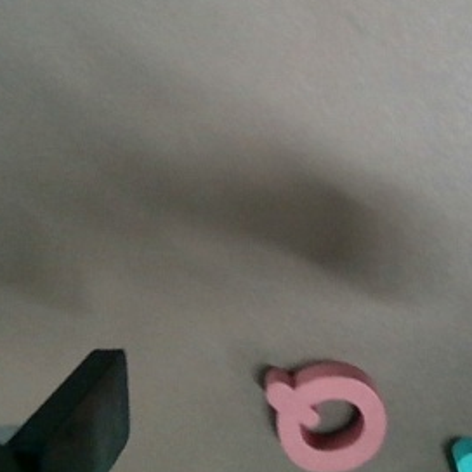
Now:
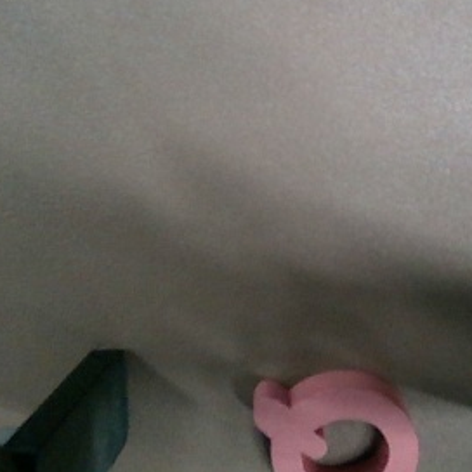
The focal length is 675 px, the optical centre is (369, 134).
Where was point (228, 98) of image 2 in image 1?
[259, 162]
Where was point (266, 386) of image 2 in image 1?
[275, 372]
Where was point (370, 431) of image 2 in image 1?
[350, 408]
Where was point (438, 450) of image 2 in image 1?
[400, 424]
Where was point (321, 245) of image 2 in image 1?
[322, 270]
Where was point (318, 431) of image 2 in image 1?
[313, 407]
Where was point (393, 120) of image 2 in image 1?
[378, 182]
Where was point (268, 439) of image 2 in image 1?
[274, 411]
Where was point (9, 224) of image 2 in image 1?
[92, 248]
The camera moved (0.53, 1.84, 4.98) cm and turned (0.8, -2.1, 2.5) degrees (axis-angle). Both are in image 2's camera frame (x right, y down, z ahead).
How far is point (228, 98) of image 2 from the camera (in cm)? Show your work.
Same point in image 1: (259, 162)
Lens distortion: small
Without the rotation = (259, 162) rotated by (-0.8, 2.1, -2.5) degrees = (286, 175)
Parallax in y = 175 - 98 = 77 px
Pixels from centre = 175 - 134 = 41 px
Depth = (focal length × move down - pixels from centre × move ahead) / parallax = (675 × 1.84 - 41 × 4.98) / 77 = (1242 - 204.18) / 77 = 1037.82 / 77 = 13.5 cm
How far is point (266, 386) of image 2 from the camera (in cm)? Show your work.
Same point in image 1: (275, 372)
Lens distortion: small
Without the rotation = (275, 372) rotated by (-0.8, 2.1, -2.5) degrees = (310, 385)
Parallax in x = 310 - 266 = 44 px
Pixels from centre = 310 - 369 = -59 px
Depth = (focal length × move right - pixels from centre × move ahead) / parallax = (675 × 0.53 - (-59) × 4.98) / 44 = (357.75 - (-293.82)) / 44 = 651.57 / 44 = 14.8 cm
